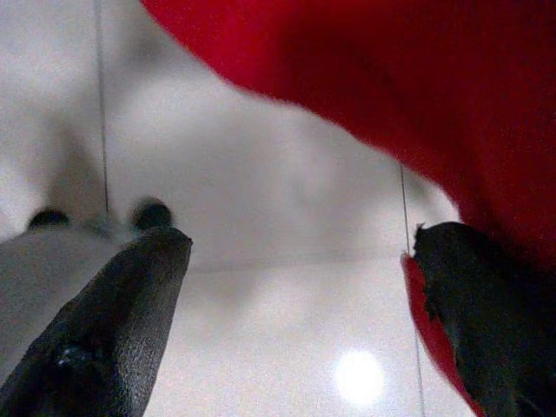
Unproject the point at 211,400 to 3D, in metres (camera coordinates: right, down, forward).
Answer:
(-0.106, 0.331, 0.605)

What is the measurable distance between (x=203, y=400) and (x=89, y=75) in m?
0.593

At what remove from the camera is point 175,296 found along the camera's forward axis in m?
0.097

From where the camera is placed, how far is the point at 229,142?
620 mm

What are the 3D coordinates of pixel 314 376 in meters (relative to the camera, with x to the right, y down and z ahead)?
(0.074, 0.304, 0.630)

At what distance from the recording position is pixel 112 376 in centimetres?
6.1

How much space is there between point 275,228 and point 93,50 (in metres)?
0.439

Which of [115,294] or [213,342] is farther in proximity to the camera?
[213,342]

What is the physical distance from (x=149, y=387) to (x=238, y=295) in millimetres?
552

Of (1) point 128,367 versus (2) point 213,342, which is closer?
(1) point 128,367

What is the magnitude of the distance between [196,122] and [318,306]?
39.1 cm

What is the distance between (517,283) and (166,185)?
23.15 inches

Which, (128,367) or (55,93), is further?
(55,93)

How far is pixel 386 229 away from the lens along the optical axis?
0.648m

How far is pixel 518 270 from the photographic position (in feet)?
0.232

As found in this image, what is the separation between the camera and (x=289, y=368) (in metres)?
0.624

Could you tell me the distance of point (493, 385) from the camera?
6.6 centimetres

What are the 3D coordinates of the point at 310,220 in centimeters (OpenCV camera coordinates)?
(6.7, 2.3, 63.2)

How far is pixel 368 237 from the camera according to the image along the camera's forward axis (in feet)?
2.111

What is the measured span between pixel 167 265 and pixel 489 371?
0.240 feet

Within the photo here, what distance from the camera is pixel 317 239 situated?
2.074ft
